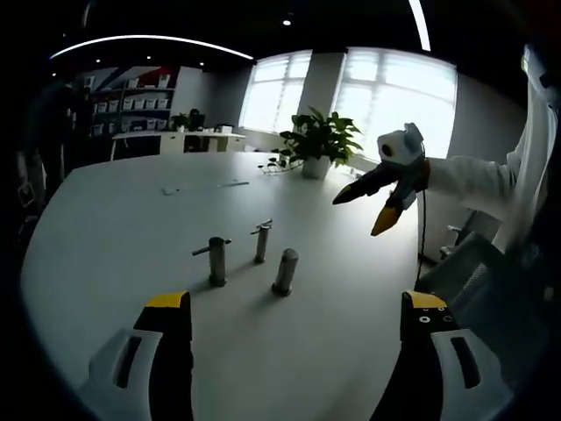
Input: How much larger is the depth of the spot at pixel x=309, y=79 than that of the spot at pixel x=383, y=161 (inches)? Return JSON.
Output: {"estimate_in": 87.9}
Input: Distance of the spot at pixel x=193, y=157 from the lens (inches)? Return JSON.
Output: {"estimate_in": 33.1}
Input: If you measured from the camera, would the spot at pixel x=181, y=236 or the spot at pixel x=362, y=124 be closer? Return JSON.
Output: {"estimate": "spot at pixel x=181, y=236"}
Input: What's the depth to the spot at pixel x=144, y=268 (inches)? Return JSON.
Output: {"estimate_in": 7.5}
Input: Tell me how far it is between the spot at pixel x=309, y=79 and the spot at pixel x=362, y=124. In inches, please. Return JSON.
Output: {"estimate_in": 49.4}
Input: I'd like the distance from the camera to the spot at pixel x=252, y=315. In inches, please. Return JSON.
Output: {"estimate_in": 7.5}
